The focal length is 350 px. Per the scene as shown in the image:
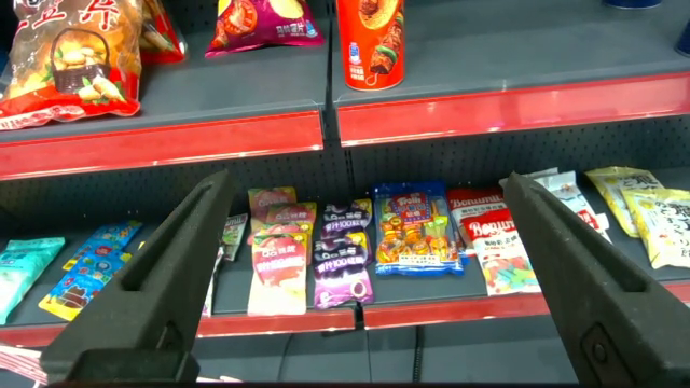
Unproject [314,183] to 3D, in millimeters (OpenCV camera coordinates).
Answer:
(-76, -40, 810)

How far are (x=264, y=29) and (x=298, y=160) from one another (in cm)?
32.3

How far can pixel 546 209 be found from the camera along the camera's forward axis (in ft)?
0.349

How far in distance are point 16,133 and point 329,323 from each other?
20.24 inches

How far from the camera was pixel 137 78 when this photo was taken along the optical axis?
1.347 feet

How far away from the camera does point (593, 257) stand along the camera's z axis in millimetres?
88

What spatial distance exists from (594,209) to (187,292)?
2.816 feet

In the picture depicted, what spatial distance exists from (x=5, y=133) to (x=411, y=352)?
93.4 cm

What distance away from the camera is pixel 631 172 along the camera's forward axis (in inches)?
31.02

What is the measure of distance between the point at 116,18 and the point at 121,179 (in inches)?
18.53

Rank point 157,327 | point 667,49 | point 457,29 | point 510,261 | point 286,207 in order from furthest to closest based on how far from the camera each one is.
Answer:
point 286,207 > point 510,261 > point 457,29 > point 667,49 > point 157,327

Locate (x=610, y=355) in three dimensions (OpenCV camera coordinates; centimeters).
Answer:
(5.8, 3.4, 7.7)

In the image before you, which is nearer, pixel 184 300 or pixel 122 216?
pixel 184 300

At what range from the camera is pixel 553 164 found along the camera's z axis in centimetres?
80.3

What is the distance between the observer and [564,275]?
94 millimetres

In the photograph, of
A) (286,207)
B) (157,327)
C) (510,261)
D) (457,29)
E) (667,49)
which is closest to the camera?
(157,327)

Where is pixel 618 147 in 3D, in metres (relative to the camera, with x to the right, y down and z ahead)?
(0.601, -0.121, 0.777)

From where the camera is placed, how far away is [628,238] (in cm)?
68.1

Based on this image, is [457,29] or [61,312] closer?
[457,29]

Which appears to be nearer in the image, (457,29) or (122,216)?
(457,29)

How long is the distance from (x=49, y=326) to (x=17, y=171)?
447 mm

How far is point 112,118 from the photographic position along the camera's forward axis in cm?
38.5

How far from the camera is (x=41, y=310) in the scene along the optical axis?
69.8cm
